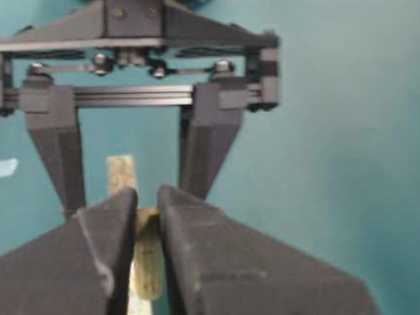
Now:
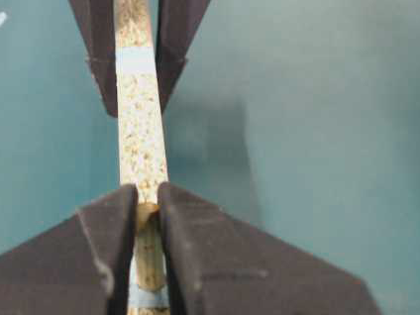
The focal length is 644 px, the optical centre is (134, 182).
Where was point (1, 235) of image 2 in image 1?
out of view
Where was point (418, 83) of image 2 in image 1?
out of view
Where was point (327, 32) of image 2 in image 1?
hidden
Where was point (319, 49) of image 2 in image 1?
hidden
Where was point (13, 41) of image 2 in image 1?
hidden
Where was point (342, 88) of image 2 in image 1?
out of view
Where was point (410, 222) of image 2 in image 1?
out of view
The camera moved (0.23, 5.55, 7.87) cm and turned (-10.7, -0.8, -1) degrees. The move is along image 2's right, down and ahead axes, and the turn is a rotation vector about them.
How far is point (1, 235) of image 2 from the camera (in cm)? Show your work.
Match in image 1: out of view, so can't triangulate
Depth by eye ≈ 22.1 cm
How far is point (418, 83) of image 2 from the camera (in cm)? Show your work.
Match in image 1: out of view, so can't triangulate
Depth by eye ≈ 25.7 cm
